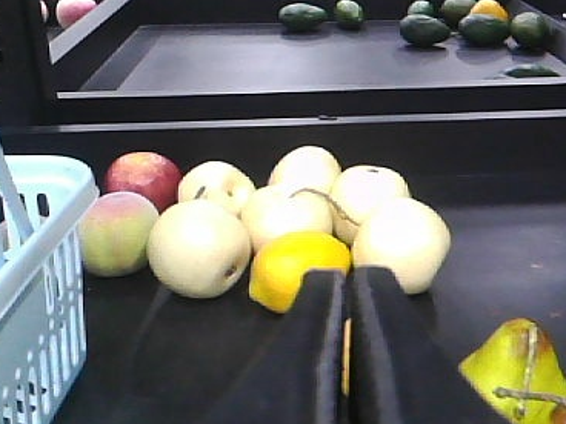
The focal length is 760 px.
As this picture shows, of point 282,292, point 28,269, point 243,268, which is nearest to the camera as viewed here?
point 28,269

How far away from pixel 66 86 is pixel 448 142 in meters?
0.605

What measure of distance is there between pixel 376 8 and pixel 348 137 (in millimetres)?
813

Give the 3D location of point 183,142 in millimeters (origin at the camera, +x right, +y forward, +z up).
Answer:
(-112, 865, 79)

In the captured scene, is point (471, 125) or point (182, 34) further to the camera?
point (182, 34)

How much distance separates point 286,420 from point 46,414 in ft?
1.575

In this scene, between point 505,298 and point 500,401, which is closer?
point 500,401

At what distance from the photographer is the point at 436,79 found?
3.897ft

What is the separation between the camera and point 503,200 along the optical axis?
0.802 m

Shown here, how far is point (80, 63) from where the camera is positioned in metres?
1.224

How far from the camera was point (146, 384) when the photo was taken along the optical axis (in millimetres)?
574

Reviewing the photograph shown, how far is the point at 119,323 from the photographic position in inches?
25.50

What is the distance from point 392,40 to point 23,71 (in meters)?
0.768

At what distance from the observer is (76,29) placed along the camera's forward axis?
1.305 metres

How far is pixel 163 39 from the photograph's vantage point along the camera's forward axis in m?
1.494

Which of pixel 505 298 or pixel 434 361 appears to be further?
pixel 505 298

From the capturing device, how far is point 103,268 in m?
0.696

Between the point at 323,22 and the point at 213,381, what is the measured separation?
1.109 m

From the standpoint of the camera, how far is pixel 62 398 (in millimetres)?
543

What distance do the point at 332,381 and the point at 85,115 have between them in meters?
0.926

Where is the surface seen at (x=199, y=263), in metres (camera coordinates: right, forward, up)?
(-0.068, 0.637, -0.042)

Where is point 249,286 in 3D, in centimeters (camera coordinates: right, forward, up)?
(-2.6, 63.1, -6.0)

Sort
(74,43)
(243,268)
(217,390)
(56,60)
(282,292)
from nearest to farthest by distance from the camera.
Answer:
(217,390)
(282,292)
(243,268)
(56,60)
(74,43)
